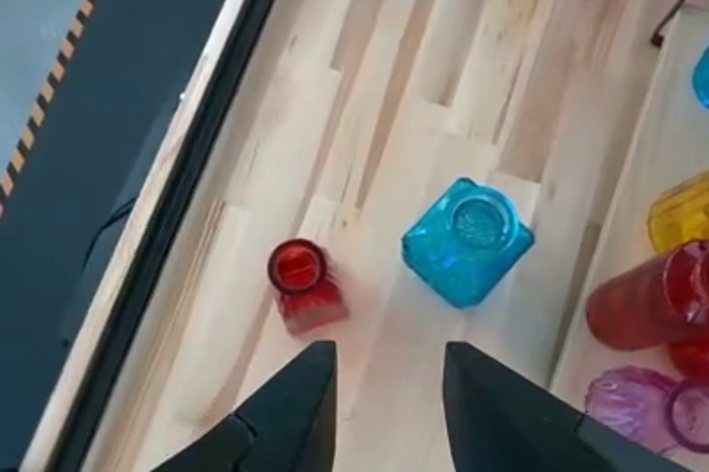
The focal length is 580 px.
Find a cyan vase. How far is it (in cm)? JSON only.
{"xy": [467, 244], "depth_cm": 35.6}
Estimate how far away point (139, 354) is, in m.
0.464
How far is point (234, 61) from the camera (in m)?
0.515
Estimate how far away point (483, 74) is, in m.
0.512
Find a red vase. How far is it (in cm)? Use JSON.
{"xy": [300, 280], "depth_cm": 36.5}
